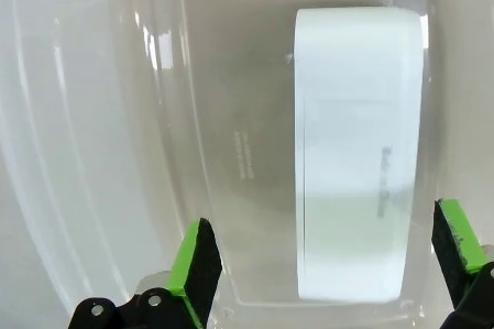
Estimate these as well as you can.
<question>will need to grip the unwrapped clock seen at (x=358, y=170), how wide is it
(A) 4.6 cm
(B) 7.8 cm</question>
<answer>(A)</answer>
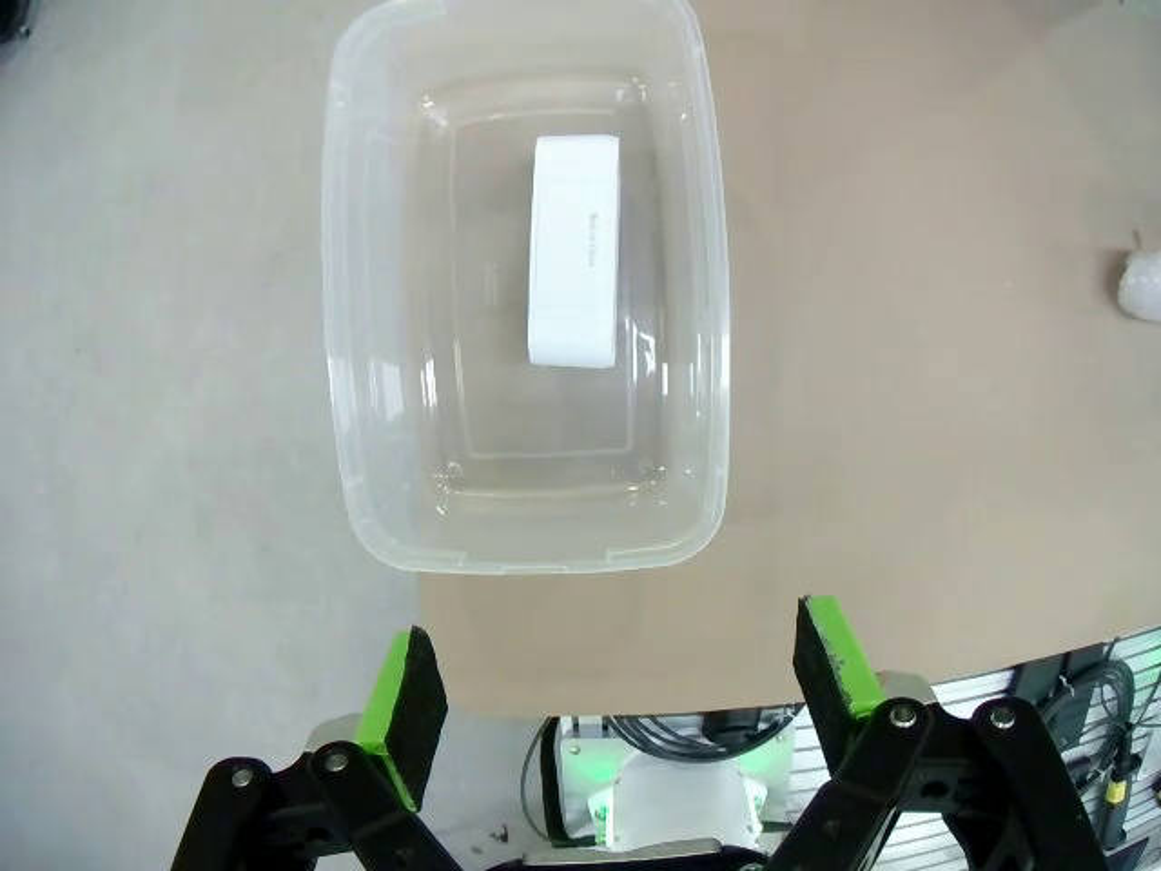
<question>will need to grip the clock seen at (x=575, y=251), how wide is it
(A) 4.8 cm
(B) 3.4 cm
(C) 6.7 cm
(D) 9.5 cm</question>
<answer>(A)</answer>
